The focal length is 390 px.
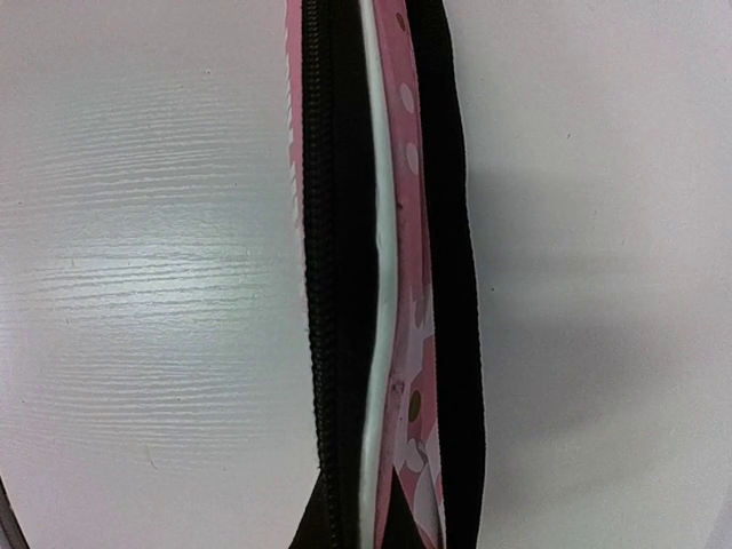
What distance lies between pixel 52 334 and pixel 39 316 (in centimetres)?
1.4

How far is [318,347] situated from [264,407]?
157 millimetres

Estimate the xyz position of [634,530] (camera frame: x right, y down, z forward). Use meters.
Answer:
(0.251, 0.232, 0.243)

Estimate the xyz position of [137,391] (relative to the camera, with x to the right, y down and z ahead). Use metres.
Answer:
(-0.125, 0.066, 0.193)

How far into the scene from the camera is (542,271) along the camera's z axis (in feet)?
0.70

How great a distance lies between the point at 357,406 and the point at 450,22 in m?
0.23

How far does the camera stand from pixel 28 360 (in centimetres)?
18.3

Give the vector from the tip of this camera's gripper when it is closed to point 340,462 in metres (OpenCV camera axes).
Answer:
(-0.002, -0.019, -0.030)

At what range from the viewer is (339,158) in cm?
6.4

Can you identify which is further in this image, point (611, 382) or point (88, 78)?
point (611, 382)

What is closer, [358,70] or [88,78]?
[358,70]

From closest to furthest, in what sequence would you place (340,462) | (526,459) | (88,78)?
1. (340,462)
2. (88,78)
3. (526,459)

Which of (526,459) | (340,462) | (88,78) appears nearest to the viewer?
(340,462)

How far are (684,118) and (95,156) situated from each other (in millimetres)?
415

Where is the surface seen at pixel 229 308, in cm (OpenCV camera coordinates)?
(-6.7, 1.7, 19.6)

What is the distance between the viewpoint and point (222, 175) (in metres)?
0.19

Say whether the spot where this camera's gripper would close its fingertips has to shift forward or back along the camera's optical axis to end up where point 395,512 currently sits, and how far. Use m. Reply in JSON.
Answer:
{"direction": "back", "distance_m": 0.027}

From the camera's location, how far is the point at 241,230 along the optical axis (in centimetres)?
19.4

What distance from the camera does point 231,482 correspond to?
0.663 feet

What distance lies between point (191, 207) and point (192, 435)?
12.7cm

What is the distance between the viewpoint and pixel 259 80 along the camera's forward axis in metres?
0.19

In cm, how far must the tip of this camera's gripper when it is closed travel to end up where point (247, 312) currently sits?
12.3

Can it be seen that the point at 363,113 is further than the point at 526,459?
No

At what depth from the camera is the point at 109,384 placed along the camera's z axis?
0.626ft

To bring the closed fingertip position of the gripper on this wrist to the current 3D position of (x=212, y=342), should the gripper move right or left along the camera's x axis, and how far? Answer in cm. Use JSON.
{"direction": "left", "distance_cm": 7.6}

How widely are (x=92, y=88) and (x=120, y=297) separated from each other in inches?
4.97

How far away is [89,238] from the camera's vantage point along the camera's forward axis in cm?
18.5
